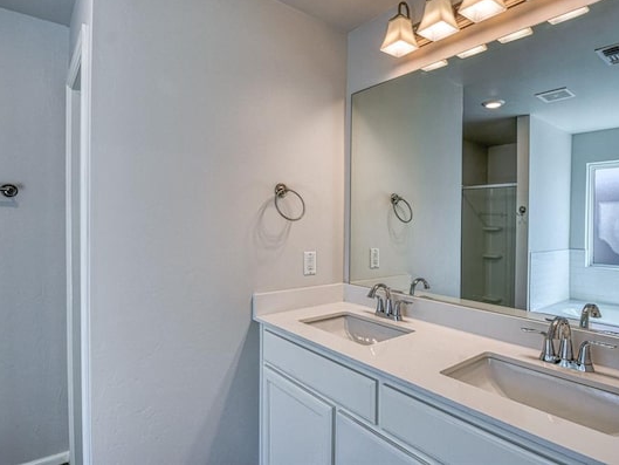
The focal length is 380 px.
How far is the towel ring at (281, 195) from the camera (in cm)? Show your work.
Opposite edges: (286, 184), (286, 220)
Physical size: about 17.6 cm
Size in the image = 220 - 184 = 36 px
Depth = focal length * physical size / size in the image = 380 * 17.6 / 36 = 185.8 cm
